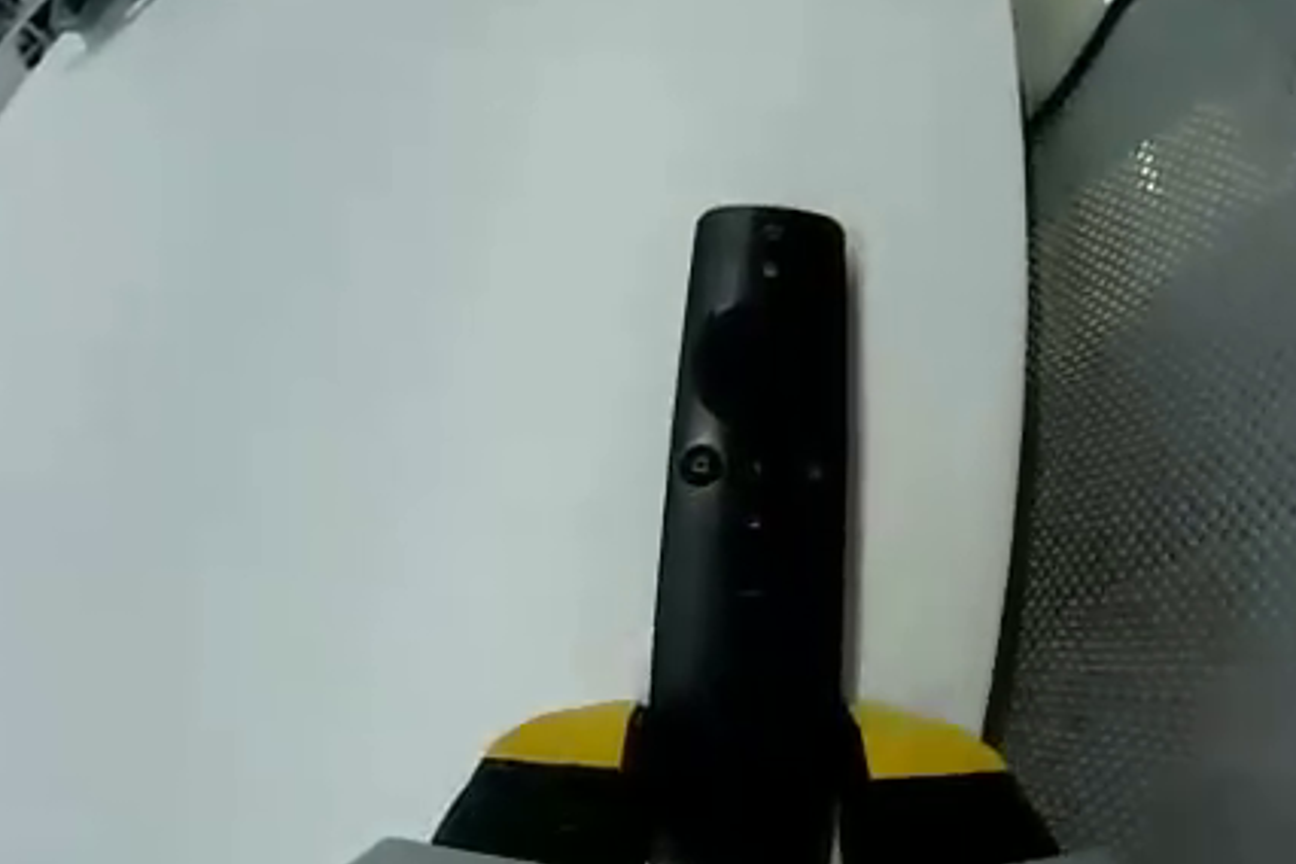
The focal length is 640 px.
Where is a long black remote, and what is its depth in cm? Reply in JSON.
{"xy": [746, 728], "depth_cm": 10.2}
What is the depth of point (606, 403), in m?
0.151
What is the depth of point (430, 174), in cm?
18.3
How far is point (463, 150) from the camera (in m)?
0.187
